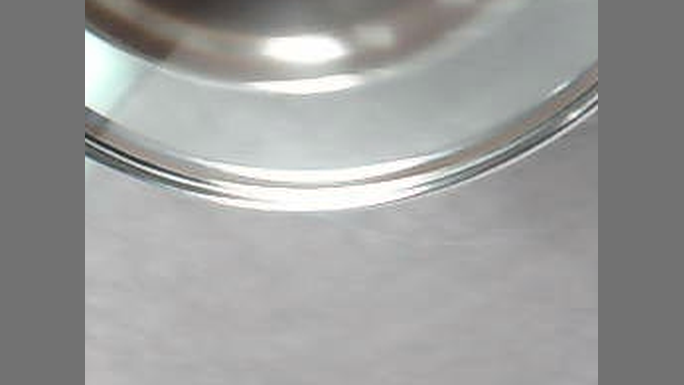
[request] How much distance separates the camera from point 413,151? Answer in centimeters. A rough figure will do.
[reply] About 19 cm.
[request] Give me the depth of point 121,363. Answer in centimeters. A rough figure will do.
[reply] About 51 cm.
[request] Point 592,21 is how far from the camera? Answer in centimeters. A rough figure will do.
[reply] About 17 cm.
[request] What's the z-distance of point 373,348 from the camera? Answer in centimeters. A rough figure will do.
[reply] About 50 cm.
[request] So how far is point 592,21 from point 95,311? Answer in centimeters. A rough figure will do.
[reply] About 38 cm.
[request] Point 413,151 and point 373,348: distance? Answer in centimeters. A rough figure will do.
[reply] About 33 cm.
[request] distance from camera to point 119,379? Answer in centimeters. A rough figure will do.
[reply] About 52 cm.
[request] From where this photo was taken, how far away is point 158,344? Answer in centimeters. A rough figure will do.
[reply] About 50 cm.
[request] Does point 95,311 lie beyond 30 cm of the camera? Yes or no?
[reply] Yes.
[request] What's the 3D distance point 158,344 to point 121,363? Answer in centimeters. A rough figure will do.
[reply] About 3 cm.
